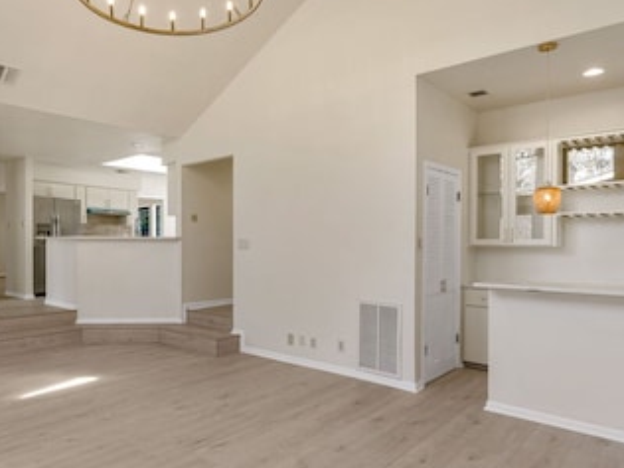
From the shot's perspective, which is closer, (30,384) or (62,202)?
(30,384)

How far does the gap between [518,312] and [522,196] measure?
1770 millimetres

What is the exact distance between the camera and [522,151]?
543 cm

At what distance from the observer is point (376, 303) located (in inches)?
191

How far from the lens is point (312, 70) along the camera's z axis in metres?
5.29

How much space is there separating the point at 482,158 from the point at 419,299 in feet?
6.51

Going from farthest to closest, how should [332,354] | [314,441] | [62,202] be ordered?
1. [62,202]
2. [332,354]
3. [314,441]

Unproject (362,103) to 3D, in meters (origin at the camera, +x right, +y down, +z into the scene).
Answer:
(0.44, -1.27, 4.94)

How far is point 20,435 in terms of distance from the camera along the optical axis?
315 centimetres

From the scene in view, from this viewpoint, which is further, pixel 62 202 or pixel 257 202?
pixel 62 202

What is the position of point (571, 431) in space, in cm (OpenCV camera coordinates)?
(180, 142, 378)

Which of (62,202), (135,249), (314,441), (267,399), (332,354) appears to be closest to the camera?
(314,441)

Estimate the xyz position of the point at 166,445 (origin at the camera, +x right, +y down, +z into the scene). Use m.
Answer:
(-0.99, 1.41, 3.14)

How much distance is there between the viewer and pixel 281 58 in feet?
18.1

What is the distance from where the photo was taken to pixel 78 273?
20.6 ft

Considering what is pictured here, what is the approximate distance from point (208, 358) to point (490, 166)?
3.81m

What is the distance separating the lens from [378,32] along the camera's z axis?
4.76 metres

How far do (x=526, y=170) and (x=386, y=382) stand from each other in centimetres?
261

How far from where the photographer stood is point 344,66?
16.6 ft

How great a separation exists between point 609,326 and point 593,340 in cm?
14

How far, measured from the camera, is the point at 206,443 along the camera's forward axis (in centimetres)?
322

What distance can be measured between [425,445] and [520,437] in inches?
27.8
